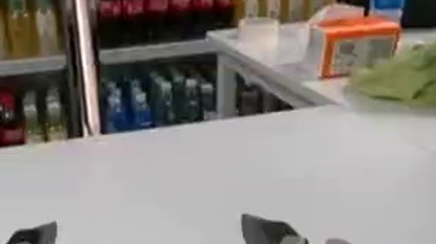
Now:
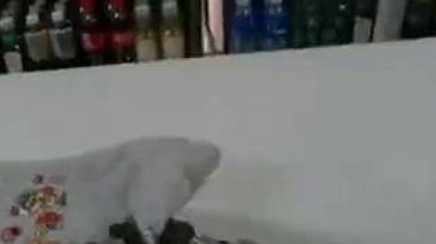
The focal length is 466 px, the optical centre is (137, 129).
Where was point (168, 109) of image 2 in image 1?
[65, 169]
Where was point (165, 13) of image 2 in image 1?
[50, 112]
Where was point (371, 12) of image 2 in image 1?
[213, 106]
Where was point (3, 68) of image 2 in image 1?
out of view
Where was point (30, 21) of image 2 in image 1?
out of view
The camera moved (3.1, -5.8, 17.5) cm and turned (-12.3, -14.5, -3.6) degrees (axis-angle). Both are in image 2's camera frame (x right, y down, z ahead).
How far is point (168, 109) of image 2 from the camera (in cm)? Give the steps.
Same point in image 1: (65, 169)
Lens distortion: small
Without the rotation = (65, 169) rotated by (12.3, 14.5, 3.6) degrees = (185, 67)
Parallax in y = 67 - 109 = -42 px
Pixels from centre = 67 - 129 = -62 px
Depth = (focal length * move down - pixels from centre * move ahead) / parallax = (466 * (-5.8) - (-62) * 17.5) / (-42) = (-2702.8 - (-1085)) / (-42) = -1617.8 / (-42) = 38.5 cm
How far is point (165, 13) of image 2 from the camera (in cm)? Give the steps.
Same point in image 1: (50, 112)
Lens distortion: small
Without the rotation = (50, 112) rotated by (12.3, 14.5, 3.6) degrees = (173, 8)
Parallax in x = 173 - 165 = 8 px, too small to triangulate
Depth by eye: about 118.4 cm
